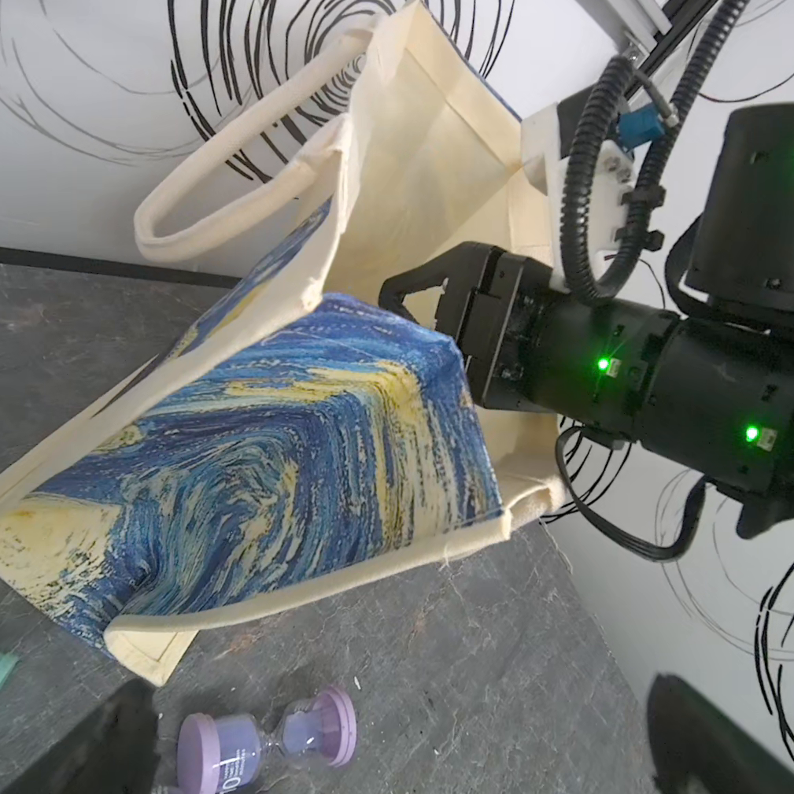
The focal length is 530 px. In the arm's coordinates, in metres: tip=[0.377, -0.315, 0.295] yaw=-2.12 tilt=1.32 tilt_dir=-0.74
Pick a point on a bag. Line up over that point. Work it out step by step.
Bag: pixel (304, 446)
Spot straight below the gripper: below the image
Offset right in the image ≈ 0.016 m
Offset up in the image ≈ 0.125 m
Image right, in the arm's axes = (cos(yaw), sin(yaw)) = (cos(-2.12), sin(-2.12)) = (-0.522, -0.853)
Image up, in the arm's axes = (-sin(yaw), cos(yaw)) = (0.853, -0.522)
Move = offset right · image right + offset up · image up = 0.016 · (-0.522, -0.853) + 0.125 · (0.853, -0.522) = (0.098, -0.079) m
Target = tip + move = (0.377, -0.315) + (0.098, -0.079) = (0.475, -0.394) m
Length of the move = √(0.098² + (-0.079)²) = 0.126 m
Lined up to begin with (within 0.02 m)? 0.126 ≥ 0.02, so no
